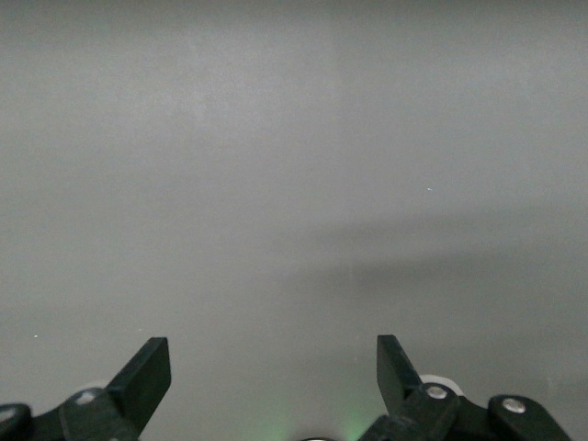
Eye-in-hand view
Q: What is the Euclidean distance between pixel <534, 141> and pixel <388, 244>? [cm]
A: 28.1
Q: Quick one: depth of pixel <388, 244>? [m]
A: 0.596
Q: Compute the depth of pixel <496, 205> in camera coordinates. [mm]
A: 583
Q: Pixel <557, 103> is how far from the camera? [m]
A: 0.549
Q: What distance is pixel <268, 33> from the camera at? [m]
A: 0.524
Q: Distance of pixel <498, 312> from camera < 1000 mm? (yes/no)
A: Yes.
